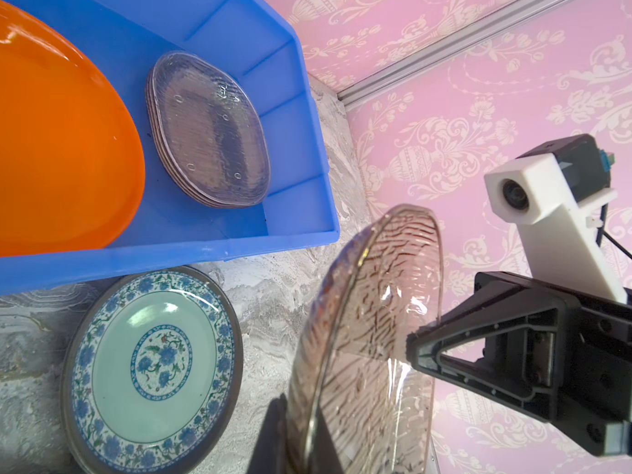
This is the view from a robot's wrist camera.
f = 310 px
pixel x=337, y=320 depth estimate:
3.1 inches
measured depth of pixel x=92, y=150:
8.4 inches
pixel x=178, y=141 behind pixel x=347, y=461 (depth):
5.1 inches
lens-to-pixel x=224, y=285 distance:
12.6 inches
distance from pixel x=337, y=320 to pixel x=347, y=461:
4.1 inches
